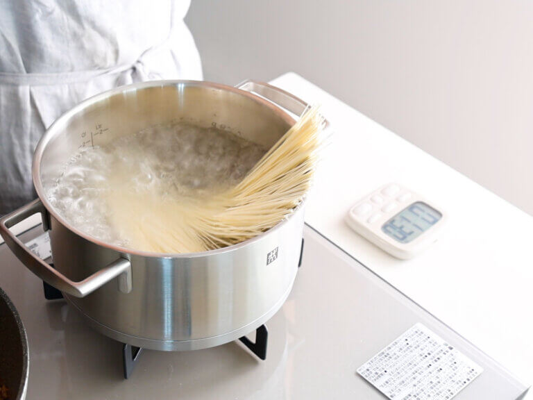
Say the depth of the pot handle @ (48,268). Answer in mm. Just the number. Answer: 847
I want to know how far the dry somen noodle bundle @ (225,205) is from the camera. Answer in mm. Just the number. Answer: 948
Tell me the distance from the camera to point (255,194). Answer in mm. Just the number. Answer: 934
If you measured from the camera, would point (116,173) or the stainless steel pot @ (153,277) be closer? Answer: stainless steel pot @ (153,277)
